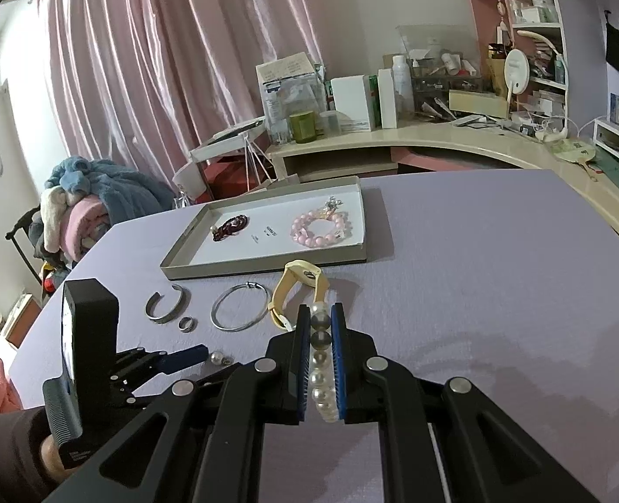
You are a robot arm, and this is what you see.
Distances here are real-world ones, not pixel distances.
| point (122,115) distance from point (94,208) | 57 cm |
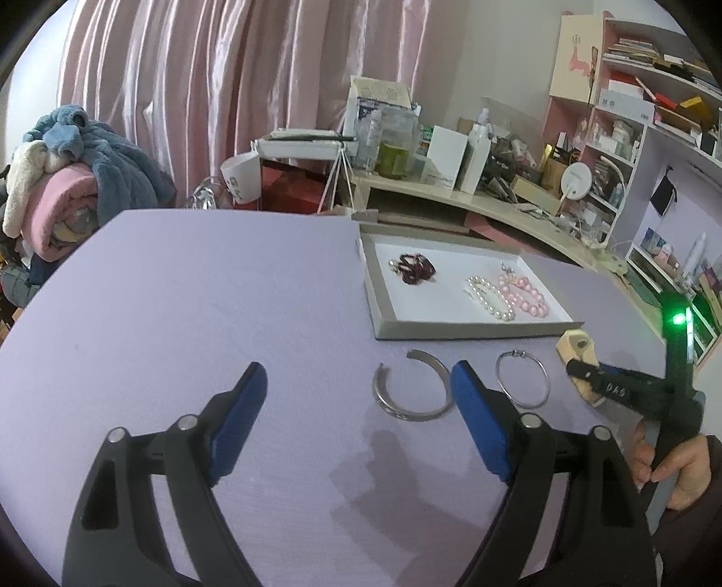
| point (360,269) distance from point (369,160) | 50 cm |
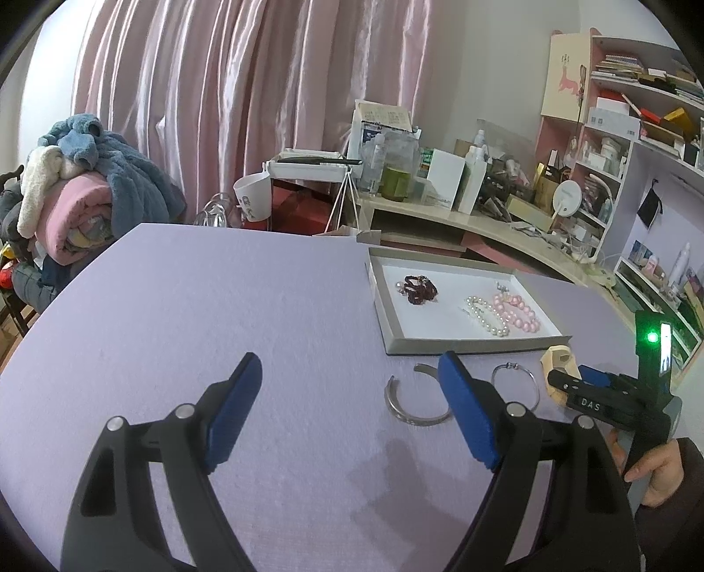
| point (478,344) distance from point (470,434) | 22 cm |
